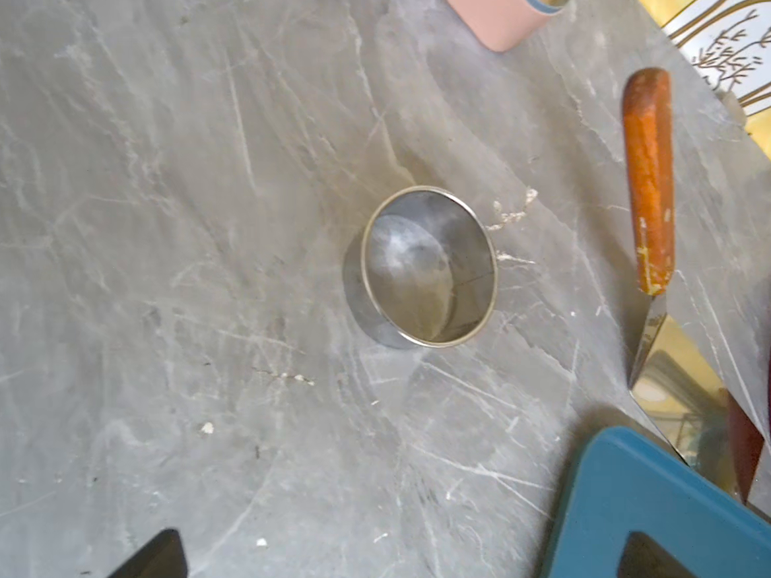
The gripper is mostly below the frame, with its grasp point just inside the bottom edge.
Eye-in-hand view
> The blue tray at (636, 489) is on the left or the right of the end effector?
Right, I think.
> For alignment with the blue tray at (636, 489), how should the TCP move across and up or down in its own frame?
Go 5.9 inches right and 5.2 inches down.
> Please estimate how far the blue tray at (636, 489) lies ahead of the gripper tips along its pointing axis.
About 5.3 inches along the axis.
